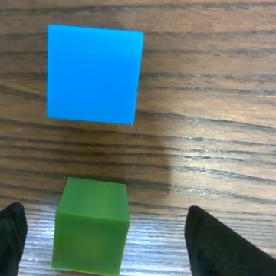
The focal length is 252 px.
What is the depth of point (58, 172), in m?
0.109
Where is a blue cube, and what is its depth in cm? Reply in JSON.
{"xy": [93, 74], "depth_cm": 7.3}
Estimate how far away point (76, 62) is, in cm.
7.2
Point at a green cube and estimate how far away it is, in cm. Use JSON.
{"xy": [92, 228], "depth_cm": 8.8}
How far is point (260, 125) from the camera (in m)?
0.101
